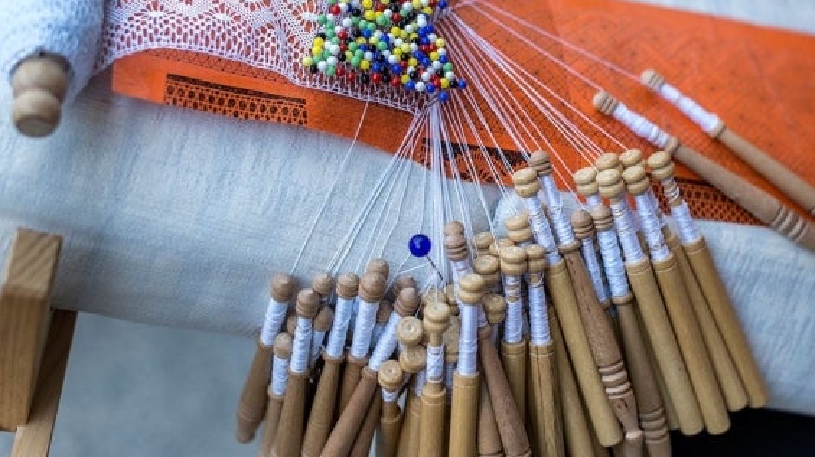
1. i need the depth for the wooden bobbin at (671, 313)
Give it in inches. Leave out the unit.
24.2
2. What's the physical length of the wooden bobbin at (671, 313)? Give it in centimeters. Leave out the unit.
11.0
